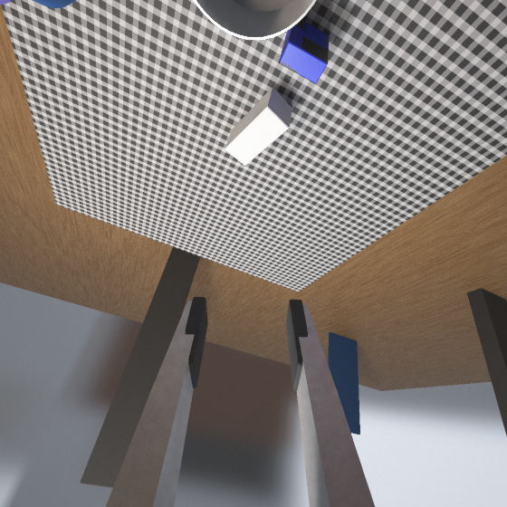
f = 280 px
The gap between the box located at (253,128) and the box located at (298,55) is 45 mm.
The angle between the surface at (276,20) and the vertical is 3 degrees.
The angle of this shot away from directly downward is 57 degrees.
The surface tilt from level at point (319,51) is 90 degrees.
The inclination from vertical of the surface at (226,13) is 3 degrees.
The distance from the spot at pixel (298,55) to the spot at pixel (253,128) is 85 mm.
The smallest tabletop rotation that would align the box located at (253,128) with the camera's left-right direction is 49 degrees.
